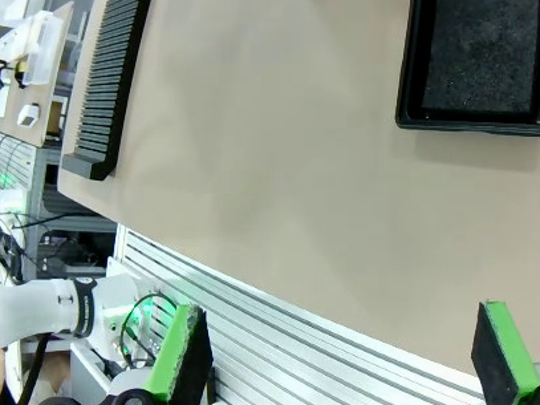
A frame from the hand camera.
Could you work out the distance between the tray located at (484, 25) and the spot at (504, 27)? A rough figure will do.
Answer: 2 centimeters
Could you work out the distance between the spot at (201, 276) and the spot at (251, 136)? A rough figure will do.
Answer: 40 centimeters
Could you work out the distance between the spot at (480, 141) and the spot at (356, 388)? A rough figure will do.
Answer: 40 centimeters
